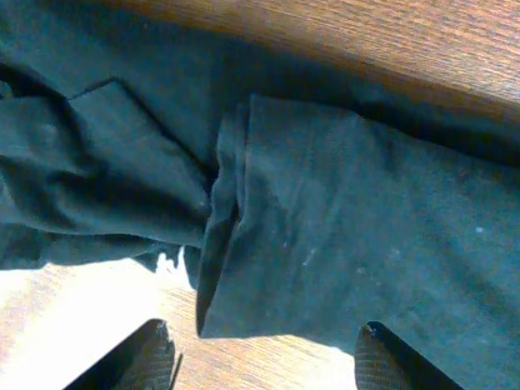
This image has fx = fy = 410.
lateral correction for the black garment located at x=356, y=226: right
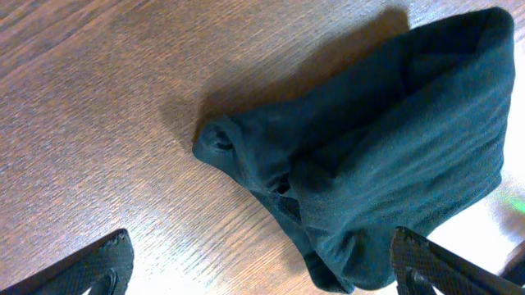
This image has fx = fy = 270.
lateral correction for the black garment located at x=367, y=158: right
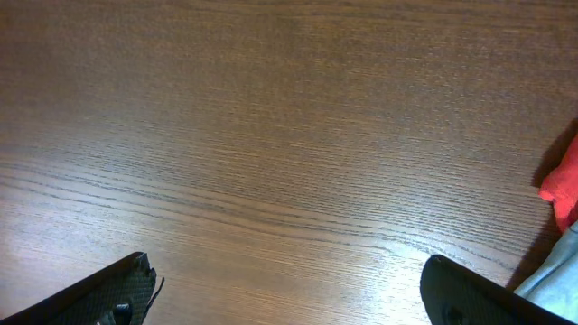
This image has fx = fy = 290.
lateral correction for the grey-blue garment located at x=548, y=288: right
